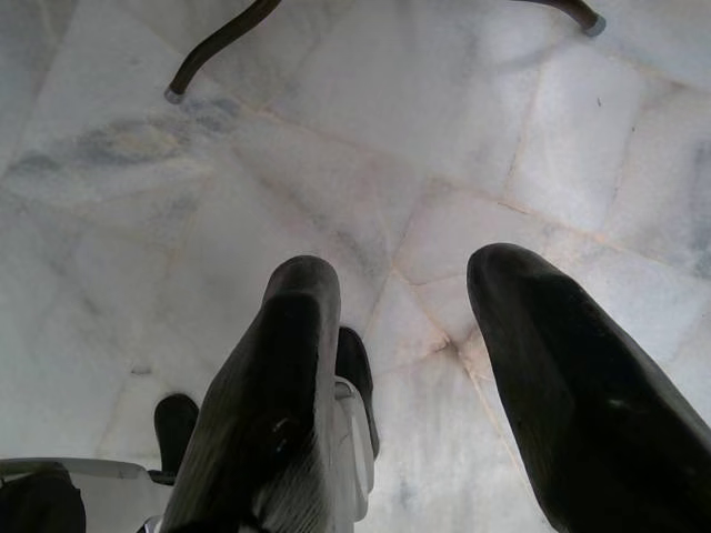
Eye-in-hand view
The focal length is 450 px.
In this image, the depth of the curved black bench leg @ (223, 38) is roughly 585 millimeters.
The spot at (340, 60) is at a depth of 686 millimeters.
In camera coordinates, the spot at (412, 18) has a depth of 681 millimeters.
The spot at (441, 272) is at a depth of 648 millimeters.
